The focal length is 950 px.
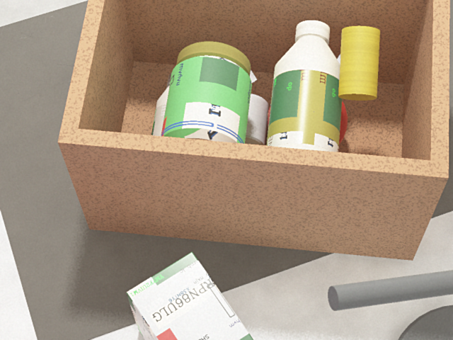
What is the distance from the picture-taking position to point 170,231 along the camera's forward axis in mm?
874

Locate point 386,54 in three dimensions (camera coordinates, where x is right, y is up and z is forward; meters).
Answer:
(0.153, 0.110, 0.909)

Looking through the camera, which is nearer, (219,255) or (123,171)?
(123,171)

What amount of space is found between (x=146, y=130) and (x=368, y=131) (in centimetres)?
21.7

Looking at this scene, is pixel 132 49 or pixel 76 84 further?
pixel 132 49

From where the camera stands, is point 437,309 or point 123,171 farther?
point 437,309

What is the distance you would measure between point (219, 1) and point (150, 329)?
30.7 centimetres

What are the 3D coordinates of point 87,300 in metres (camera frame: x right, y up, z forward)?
(-0.125, -0.118, 0.858)

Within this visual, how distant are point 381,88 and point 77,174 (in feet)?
1.094

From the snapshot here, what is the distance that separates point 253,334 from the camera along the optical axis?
2.767 feet

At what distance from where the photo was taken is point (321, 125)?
0.788m

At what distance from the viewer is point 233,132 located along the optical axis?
0.782 m

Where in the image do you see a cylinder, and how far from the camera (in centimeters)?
(359, 63), 79.0 centimeters

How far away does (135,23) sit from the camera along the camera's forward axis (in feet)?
2.982

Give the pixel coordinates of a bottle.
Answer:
[306, 93]

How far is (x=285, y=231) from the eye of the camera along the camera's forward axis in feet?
2.766

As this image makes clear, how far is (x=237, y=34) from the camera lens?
0.907 m

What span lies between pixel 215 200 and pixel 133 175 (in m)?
0.074

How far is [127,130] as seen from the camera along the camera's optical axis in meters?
0.933
